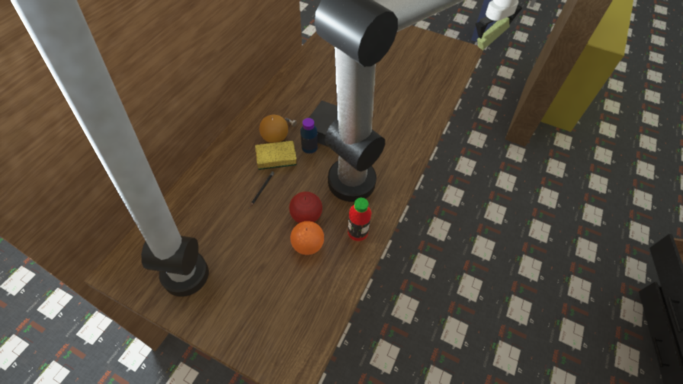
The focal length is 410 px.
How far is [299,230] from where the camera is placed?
36.39 inches

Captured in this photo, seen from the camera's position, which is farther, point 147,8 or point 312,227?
point 147,8

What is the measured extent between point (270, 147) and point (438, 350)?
1.184 metres

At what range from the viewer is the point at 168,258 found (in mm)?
797

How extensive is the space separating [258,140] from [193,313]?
0.501m

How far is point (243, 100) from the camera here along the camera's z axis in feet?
5.182

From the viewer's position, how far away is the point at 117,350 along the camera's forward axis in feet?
5.633

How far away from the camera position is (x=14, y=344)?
1719 mm

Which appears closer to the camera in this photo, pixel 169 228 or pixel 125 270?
pixel 169 228

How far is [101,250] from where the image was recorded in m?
1.202

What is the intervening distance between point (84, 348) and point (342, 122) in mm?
1584

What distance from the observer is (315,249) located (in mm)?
928

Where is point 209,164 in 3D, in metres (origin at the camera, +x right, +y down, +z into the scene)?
(-0.355, -0.073, 1.109)

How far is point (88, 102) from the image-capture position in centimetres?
51.8

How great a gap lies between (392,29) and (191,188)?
658mm

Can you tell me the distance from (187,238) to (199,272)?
4.22 inches

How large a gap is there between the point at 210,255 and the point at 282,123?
0.397m

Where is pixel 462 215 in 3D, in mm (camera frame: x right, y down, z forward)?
(628, 121, 2146)

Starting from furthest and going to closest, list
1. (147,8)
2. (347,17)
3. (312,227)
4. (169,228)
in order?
(147,8)
(312,227)
(169,228)
(347,17)

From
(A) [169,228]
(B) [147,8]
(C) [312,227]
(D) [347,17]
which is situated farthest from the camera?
(B) [147,8]

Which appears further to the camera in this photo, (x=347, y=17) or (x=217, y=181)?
(x=217, y=181)

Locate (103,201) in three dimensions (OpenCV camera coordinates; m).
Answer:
(-0.654, 0.026, 1.134)

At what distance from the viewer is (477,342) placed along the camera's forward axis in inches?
69.99
